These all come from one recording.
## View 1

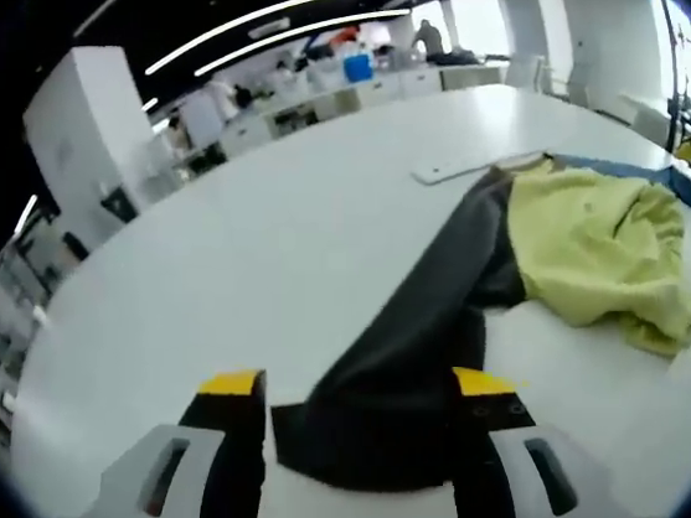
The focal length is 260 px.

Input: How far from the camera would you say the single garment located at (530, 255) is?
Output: Around 189 millimeters.
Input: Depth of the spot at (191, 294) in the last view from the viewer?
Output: The depth is 303 millimeters.
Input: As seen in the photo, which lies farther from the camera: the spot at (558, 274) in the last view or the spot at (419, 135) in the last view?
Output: The spot at (419, 135) in the last view is the farther one.
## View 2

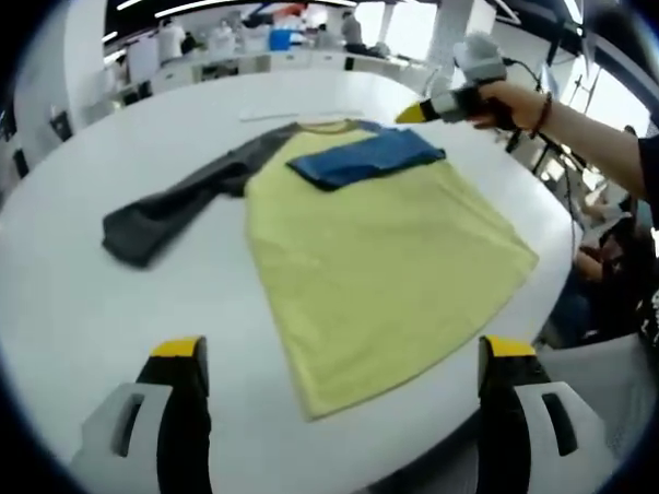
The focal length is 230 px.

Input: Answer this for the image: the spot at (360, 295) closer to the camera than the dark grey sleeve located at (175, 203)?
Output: yes
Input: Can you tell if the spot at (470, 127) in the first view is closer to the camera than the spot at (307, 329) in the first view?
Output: no
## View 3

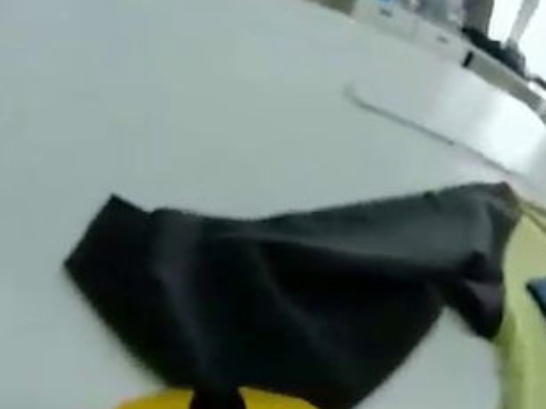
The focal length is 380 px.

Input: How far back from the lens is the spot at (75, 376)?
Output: The spot at (75, 376) sits about 104 millimeters away.
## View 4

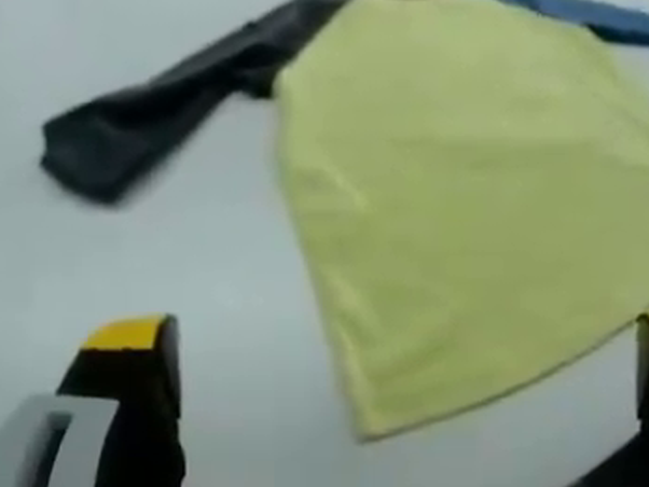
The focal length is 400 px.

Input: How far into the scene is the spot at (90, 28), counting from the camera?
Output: About 381 millimeters.
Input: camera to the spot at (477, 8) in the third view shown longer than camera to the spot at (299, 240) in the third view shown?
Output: yes
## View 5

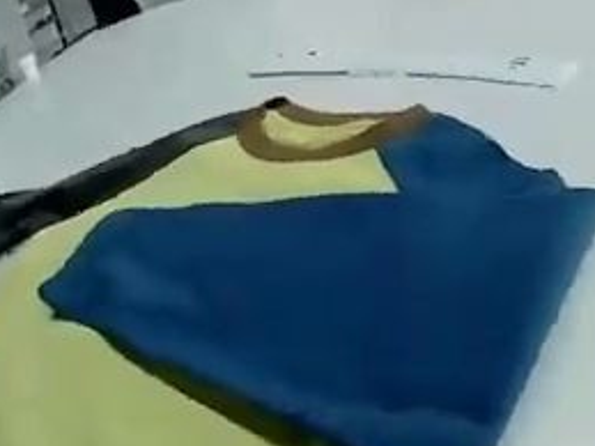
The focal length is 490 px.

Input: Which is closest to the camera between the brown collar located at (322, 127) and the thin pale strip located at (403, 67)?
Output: That would be the brown collar.
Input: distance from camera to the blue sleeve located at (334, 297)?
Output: 192 millimeters.
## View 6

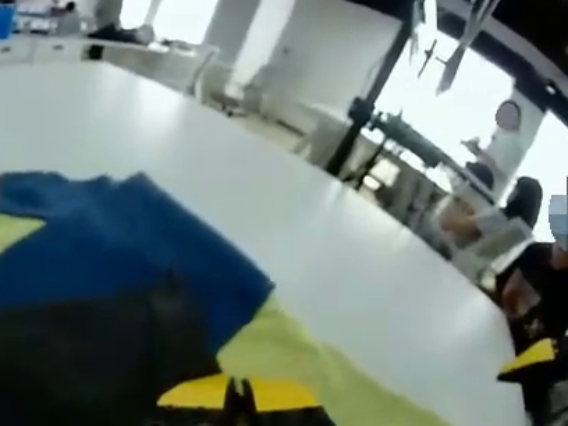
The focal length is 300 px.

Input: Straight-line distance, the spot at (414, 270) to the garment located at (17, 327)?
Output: Around 362 millimeters, point to point.
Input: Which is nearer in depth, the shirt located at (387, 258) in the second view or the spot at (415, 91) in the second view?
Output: Pretty sure it's the shirt located at (387, 258) in the second view.
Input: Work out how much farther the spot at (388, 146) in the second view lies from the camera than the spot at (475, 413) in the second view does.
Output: 244 millimeters more distance.
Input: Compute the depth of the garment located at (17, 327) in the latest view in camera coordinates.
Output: The camera is 79 millimeters from the garment located at (17, 327) in the latest view.
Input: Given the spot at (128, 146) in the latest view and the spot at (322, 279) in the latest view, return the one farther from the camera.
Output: Looks like the spot at (128, 146) in the latest view.
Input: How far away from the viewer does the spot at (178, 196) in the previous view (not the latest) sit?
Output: Maybe 311 millimeters.
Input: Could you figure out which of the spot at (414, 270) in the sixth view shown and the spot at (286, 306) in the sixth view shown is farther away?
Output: The spot at (414, 270) in the sixth view shown is more distant.
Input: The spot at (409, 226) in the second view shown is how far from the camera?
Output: That's 258 millimeters.
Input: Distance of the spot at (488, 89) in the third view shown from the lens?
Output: Estimated at 817 millimeters.
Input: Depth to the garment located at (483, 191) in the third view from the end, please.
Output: 237 millimeters.
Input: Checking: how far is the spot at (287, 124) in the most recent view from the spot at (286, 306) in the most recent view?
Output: They're about 4637 millimeters apart.
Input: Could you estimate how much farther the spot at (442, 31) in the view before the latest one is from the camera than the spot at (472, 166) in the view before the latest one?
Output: Approximately 192 millimeters.
